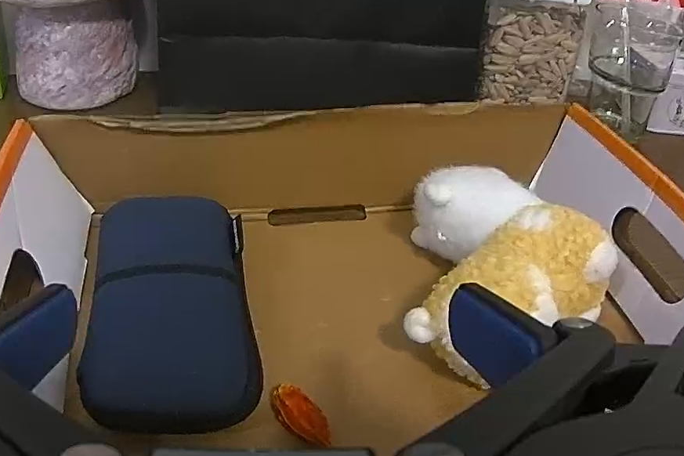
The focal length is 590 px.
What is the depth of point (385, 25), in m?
0.44
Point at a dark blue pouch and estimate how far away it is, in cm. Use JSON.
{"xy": [171, 357], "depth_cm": 21.5}
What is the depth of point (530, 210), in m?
0.26
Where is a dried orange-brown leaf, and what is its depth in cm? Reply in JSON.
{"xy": [297, 410], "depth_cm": 21.2}
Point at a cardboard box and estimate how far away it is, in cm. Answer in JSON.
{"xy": [318, 187], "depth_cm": 33.9}
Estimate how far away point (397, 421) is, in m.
0.22
